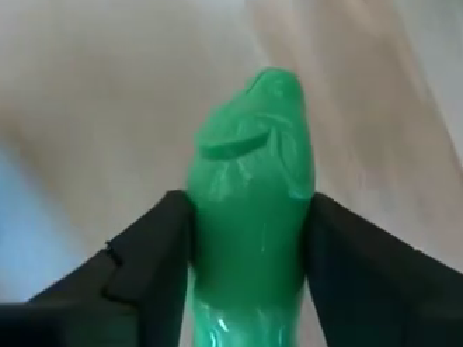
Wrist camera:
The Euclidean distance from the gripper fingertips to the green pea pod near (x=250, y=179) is 1.7 cm.
